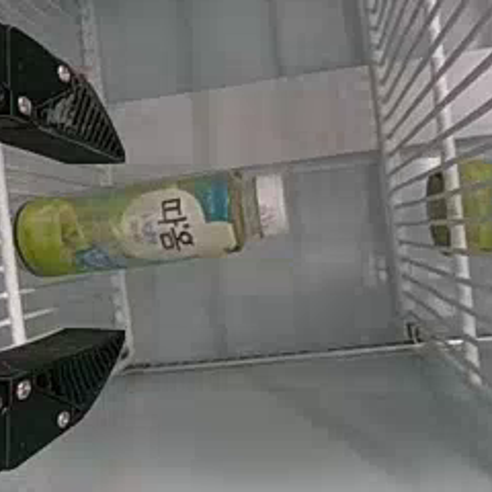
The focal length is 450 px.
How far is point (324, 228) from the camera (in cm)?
45.3
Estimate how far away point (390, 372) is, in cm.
35.3
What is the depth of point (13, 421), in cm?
11.6
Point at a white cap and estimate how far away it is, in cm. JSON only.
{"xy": [269, 183], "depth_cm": 28.4}
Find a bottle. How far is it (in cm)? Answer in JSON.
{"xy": [179, 220], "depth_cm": 27.9}
